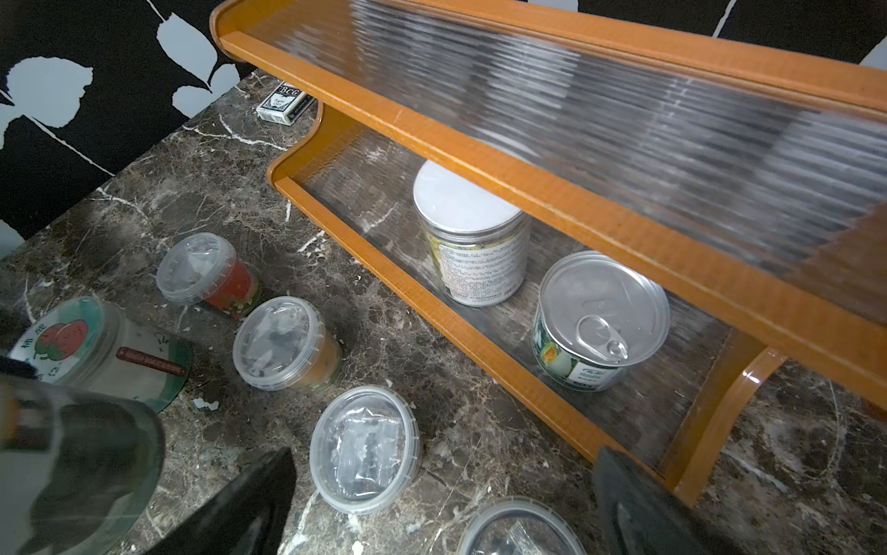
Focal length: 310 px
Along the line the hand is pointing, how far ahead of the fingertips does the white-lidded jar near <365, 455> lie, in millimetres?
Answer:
That'd be 68 millimeters.
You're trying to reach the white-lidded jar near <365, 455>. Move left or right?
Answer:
From what I can see, left.
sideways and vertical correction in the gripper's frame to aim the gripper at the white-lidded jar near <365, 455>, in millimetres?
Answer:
Go 48 millimeters to the left and 90 millimeters down.
